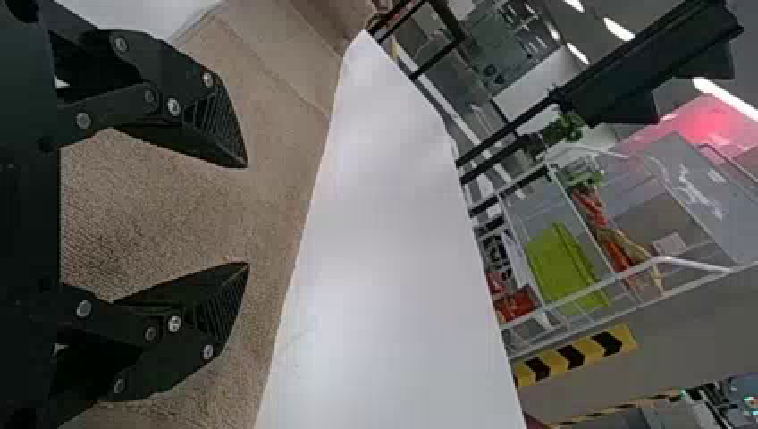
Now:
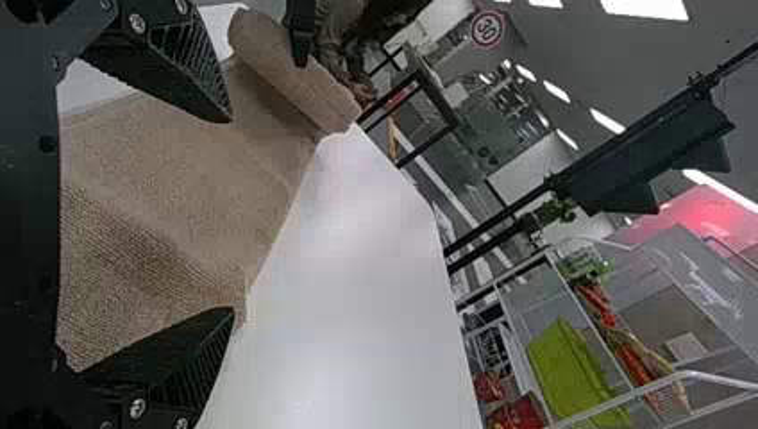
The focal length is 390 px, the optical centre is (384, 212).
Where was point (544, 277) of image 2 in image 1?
[544, 190]
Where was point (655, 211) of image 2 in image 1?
[655, 121]
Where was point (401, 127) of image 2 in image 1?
[404, 45]
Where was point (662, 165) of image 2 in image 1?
[666, 73]
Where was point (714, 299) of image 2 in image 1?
[697, 199]
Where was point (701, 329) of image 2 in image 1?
[686, 230]
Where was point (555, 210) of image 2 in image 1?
[561, 129]
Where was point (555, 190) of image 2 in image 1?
[558, 103]
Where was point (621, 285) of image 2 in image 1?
[616, 192]
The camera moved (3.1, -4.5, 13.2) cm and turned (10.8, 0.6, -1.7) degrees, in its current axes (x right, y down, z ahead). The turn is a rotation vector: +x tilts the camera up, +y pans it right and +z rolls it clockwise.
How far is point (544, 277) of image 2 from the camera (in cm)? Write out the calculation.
Match in image 1: (544, 190)
Lens distortion: small
Corrected for the turn = (544, 190) rotated by (-10.8, -0.6, 1.7) degrees = (540, 269)
Disparity in y = 269 − 277 = -8 px, too small to triangulate
Estimated depth ≈ 204.0 cm
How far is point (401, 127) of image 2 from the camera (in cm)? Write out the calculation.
Match in image 1: (404, 45)
Lens distortion: small
Corrected for the turn = (404, 45) rotated by (-10.8, -0.6, 1.7) degrees = (402, 127)
Disparity in x = 402 − 401 = 1 px, too small to triangulate
Estimated depth ≈ 621.9 cm
